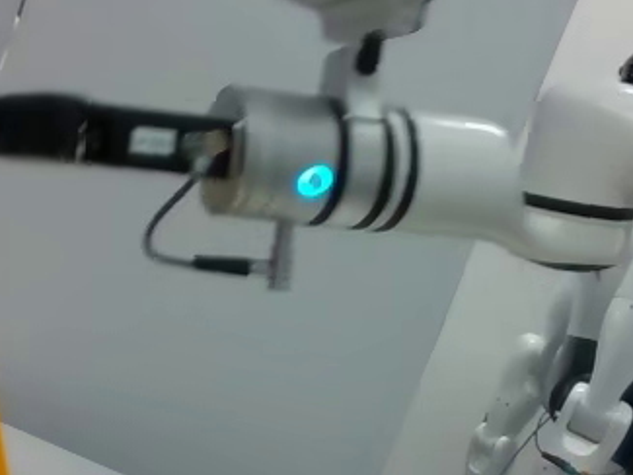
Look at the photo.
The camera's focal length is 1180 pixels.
Question: Estimate how far from the lens the point at column 193, row 36 is. Measure in m. Leave out the unit.
Answer: 0.911

Question: What's the z-distance of the point at column 462, row 154 from the camera, in m? Leave out the unit.
Answer: 0.614

Question: What's the extra depth of the point at column 78, row 63 beyond the point at column 419, row 183, in m? Leave out the unit.
Answer: 0.299

